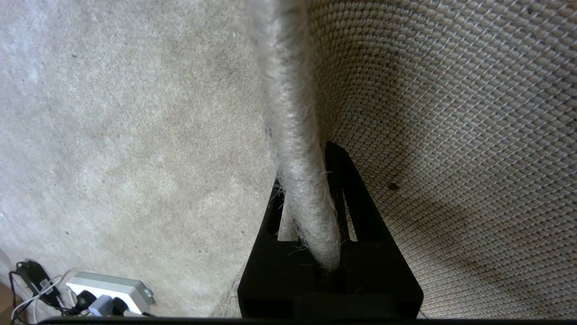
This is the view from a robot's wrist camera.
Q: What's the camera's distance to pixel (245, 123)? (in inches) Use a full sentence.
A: In this image, the depth of pixel (245, 123) is roughly 11.2 in.
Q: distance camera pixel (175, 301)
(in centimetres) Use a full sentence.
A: The z-distance from the camera to pixel (175, 301) is 53.7 cm.
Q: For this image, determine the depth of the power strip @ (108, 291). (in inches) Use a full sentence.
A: Measured from the camera, the power strip @ (108, 291) is 21.6 in away.
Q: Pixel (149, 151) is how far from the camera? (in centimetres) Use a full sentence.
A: The z-distance from the camera to pixel (149, 151) is 35.7 cm.
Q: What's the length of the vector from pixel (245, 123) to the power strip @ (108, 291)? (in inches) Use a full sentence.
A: A string stretched from pixel (245, 123) to the power strip @ (108, 291) would measure 19.1 in.
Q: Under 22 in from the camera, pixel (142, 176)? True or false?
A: True.
